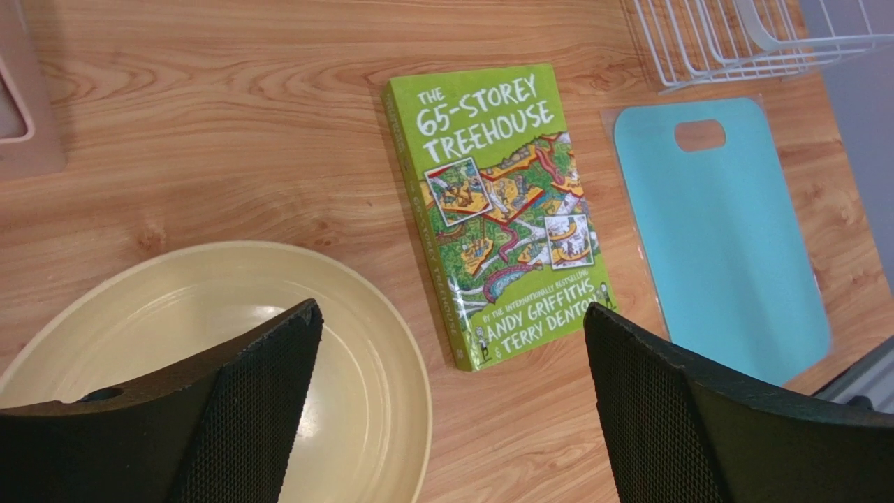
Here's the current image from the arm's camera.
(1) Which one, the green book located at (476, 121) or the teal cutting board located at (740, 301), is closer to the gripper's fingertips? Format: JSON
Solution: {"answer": "green book"}
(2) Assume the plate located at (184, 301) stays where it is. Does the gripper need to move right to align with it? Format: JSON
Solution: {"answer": false}
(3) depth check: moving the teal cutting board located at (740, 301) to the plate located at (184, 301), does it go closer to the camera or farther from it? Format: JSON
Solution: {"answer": "closer"}
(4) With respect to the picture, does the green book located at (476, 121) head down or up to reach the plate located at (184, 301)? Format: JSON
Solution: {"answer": "down"}
